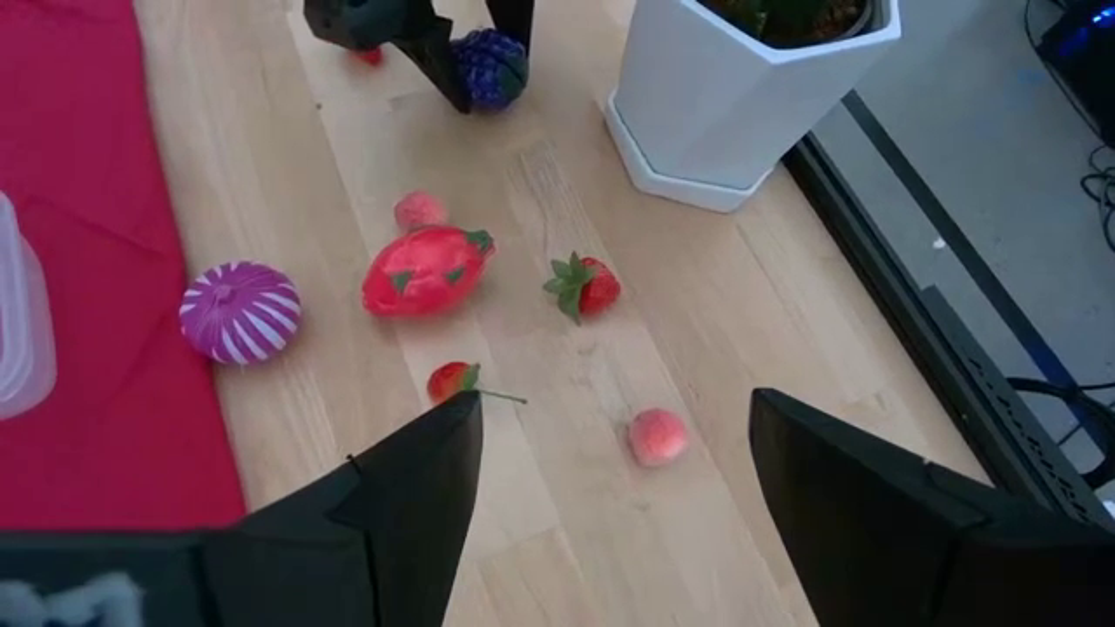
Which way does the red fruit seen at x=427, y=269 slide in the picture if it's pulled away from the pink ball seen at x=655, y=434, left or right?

left

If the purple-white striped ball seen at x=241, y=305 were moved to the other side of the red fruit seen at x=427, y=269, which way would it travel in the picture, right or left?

right

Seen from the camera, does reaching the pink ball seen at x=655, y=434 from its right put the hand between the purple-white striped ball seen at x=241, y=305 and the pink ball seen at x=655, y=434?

no

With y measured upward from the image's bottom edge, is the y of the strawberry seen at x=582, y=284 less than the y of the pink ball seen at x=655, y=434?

no

